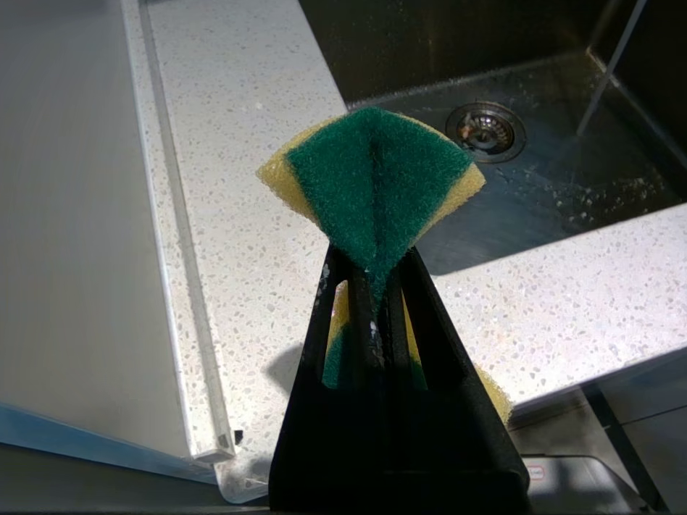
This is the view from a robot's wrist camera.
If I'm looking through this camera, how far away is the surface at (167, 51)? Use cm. Approx. 46.0 cm
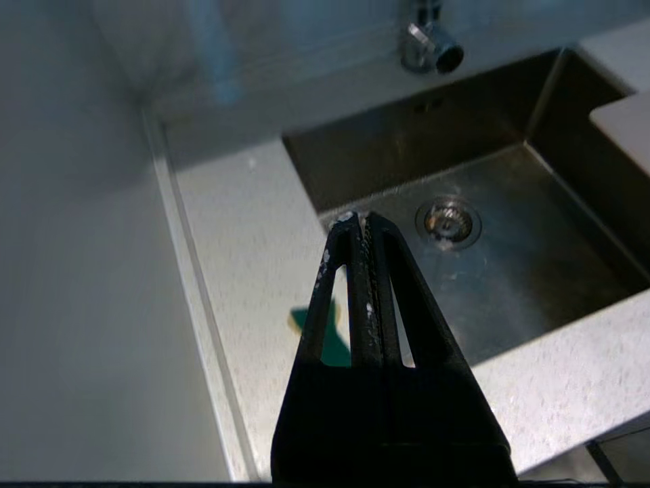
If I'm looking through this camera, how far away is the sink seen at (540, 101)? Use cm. Approx. 77.8 cm
